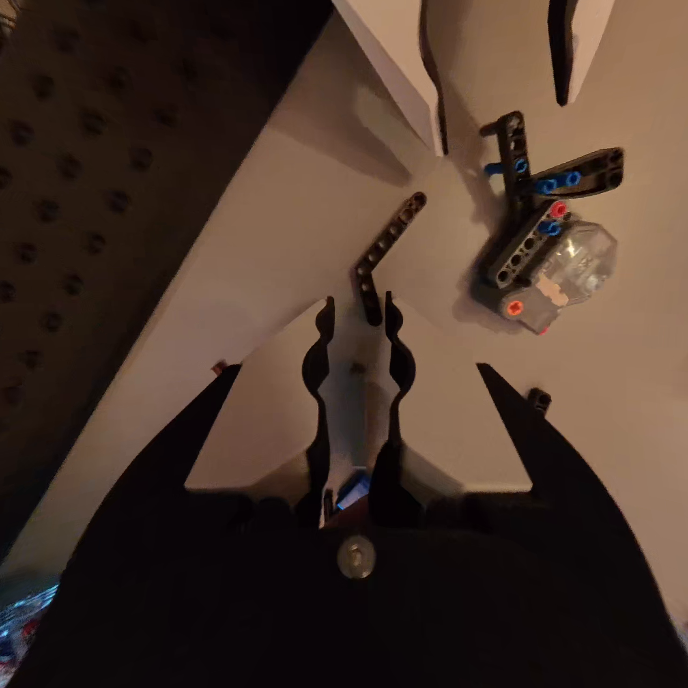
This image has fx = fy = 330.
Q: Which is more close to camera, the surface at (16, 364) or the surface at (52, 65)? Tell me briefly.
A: The surface at (52, 65) is the nearer one.
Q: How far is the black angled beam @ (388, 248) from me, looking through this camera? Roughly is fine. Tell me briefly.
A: Its depth is about 15 centimetres.
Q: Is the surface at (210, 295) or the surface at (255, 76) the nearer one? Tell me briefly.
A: The surface at (255, 76) is closest.
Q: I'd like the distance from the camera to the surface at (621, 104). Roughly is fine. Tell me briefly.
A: Roughly 14 centimetres from the viewpoint.
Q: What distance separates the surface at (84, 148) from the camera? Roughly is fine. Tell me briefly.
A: 14 centimetres, roughly.
